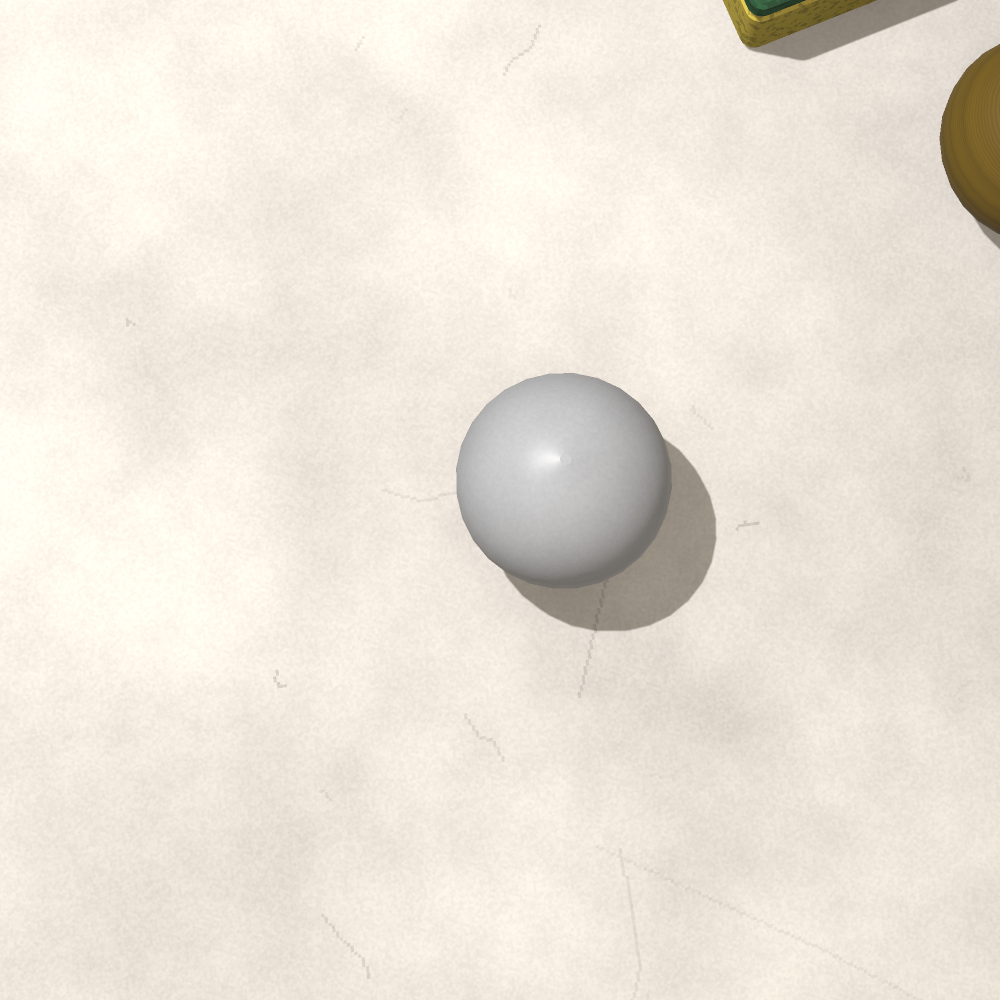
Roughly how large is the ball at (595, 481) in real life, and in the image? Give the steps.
True span ≈ 4.2 cm
Edges: (456, 481), (671, 481)
Span in pixels = 671 - 456 = 215 px
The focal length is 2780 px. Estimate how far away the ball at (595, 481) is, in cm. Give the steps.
Depth = focal length × true span / span in pixels = 2780 × 4.2 / 215 = 54.3 cm
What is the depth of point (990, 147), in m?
0.548
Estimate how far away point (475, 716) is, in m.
0.564
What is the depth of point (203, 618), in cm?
56.8
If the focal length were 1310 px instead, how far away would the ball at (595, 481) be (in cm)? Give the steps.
Depth = focal length × true span / span in pixels = 1310 × 4.2 / 215 = 25.6 cm
